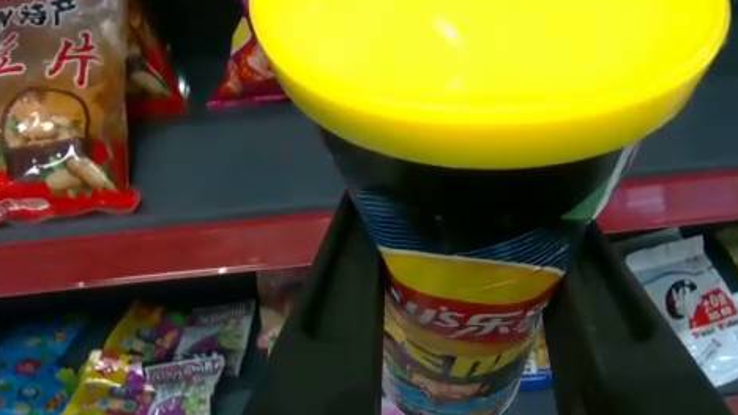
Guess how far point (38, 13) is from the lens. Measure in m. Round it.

0.46 meters

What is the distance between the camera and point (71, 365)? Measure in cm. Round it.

82 centimeters

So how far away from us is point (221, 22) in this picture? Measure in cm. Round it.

59 centimeters

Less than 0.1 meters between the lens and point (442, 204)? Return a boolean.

true

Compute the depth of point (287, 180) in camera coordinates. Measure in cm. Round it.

42 centimeters

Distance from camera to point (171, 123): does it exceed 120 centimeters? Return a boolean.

false

